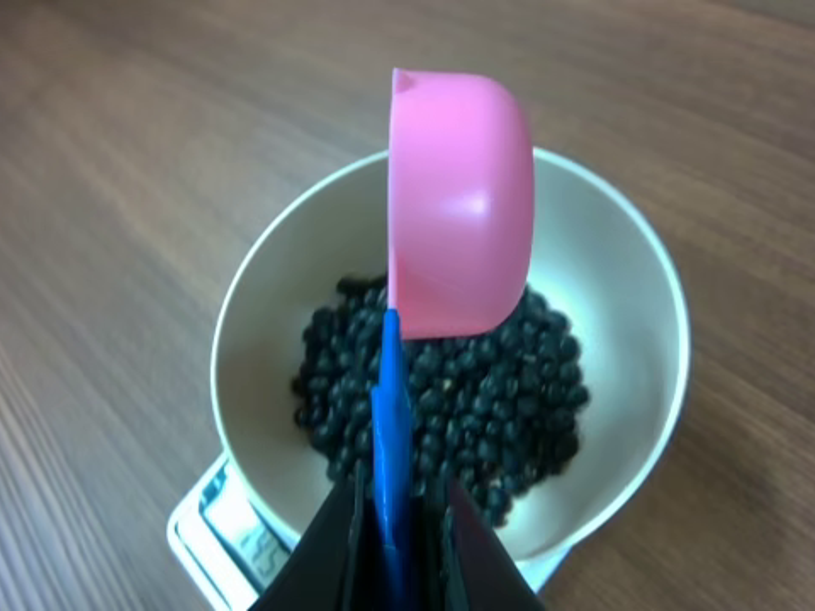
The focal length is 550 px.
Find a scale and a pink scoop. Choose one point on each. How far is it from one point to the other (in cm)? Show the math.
Scale: at (230, 550), depth ≈ 25.9 cm
Pink scoop: at (460, 187), depth ≈ 12.7 cm
Offset across the image ≈ 17.2 cm
Depth offset = 25.9 - 12.7 = 13.2 cm
Total distance = sqrt(offset across the image^2 + depth offset^2) = sqrt(17.2^2 + 13.2^2) = 21.7 cm
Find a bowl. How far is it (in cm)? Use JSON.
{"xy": [603, 274], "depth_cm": 22.0}
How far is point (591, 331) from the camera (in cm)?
23.7
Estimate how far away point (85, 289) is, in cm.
38.2
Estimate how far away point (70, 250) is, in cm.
40.4
